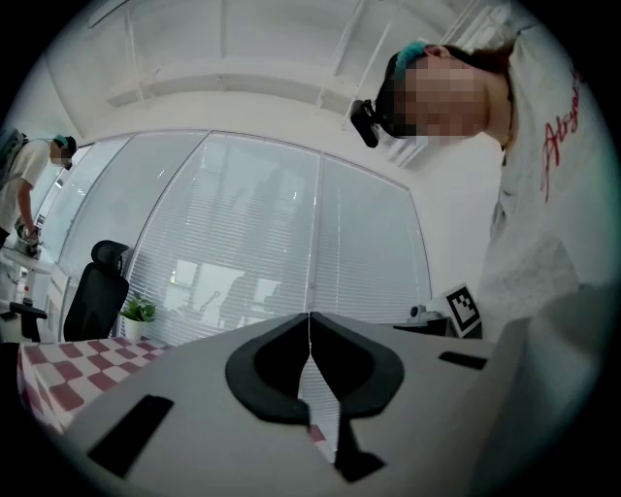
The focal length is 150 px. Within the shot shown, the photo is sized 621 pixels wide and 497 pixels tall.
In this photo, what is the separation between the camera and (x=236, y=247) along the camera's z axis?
787 millimetres

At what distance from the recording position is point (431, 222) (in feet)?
4.404

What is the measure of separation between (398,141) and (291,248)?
179.7 centimetres

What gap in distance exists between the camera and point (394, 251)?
107.8cm

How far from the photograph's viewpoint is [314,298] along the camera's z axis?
799 millimetres

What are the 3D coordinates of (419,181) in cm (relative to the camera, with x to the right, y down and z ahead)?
(144.0, -84.8, 156.7)

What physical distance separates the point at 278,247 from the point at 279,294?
0.275 m

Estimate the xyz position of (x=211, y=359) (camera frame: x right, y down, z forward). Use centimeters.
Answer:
(-4.8, 5.6, 5.2)

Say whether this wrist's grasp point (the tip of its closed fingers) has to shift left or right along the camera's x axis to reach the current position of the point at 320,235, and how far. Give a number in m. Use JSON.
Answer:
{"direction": "right", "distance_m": 0.062}

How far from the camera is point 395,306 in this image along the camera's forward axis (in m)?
0.912

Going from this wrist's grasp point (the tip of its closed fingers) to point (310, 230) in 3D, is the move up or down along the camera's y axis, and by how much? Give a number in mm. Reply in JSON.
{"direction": "up", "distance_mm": 151}

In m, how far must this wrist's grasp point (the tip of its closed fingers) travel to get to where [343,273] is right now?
0.823

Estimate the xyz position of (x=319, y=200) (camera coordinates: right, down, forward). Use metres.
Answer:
(0.072, -0.336, 1.059)

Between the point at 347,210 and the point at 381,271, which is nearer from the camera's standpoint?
the point at 381,271

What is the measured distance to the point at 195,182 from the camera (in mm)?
842

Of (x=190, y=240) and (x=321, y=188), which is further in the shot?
(x=321, y=188)

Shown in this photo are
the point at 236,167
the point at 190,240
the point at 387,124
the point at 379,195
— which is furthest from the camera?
the point at 379,195

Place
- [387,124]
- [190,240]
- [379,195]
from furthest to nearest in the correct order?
[379,195] → [190,240] → [387,124]

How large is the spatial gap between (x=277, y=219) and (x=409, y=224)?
1226mm

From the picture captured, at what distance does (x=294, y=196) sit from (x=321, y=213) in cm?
22.8

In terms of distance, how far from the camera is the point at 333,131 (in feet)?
4.867

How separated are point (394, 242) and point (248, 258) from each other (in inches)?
43.26

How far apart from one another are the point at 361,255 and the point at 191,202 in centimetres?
120.8

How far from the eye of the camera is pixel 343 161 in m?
1.319

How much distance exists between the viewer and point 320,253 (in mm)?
907

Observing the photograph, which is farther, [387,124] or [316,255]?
[316,255]

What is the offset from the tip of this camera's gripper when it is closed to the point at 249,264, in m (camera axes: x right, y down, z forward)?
(-0.342, 0.053, 0.665)
